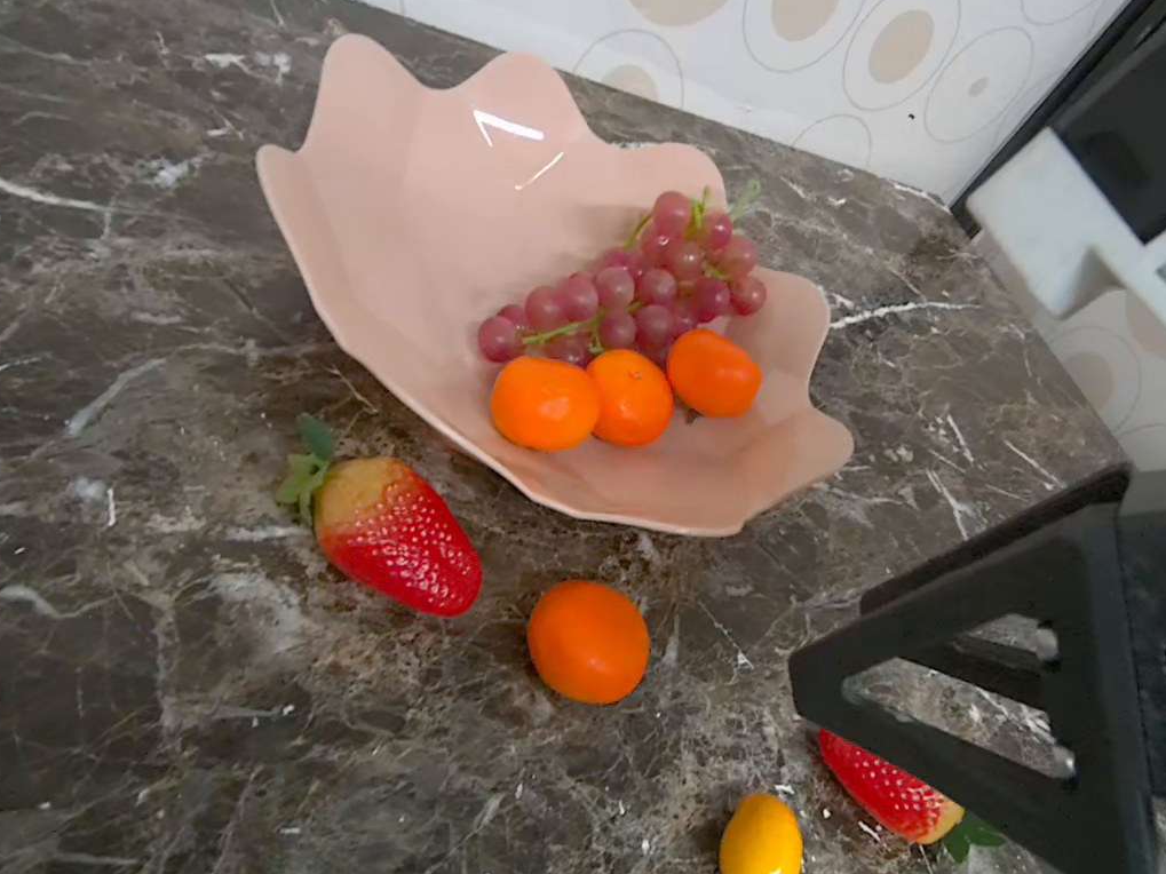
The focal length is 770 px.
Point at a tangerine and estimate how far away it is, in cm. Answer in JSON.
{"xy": [585, 626], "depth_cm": 25.5}
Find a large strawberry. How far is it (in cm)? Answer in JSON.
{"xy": [394, 540], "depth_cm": 24.3}
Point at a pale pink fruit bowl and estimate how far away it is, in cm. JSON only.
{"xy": [439, 197], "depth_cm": 35.4}
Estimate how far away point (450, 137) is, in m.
0.355
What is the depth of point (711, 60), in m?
0.595
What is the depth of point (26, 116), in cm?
29.9
